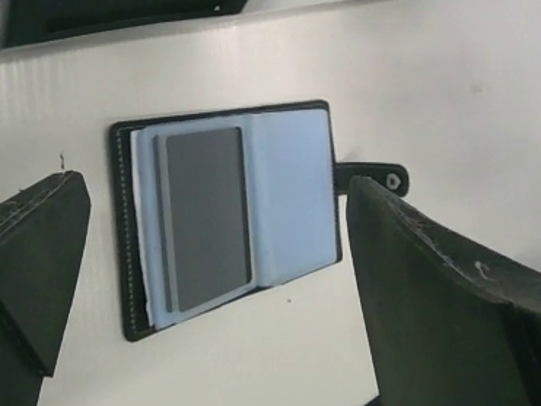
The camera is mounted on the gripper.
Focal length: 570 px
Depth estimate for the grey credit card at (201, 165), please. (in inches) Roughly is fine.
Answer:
Close to 11 in.
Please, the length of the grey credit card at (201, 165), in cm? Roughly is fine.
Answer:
around 9 cm
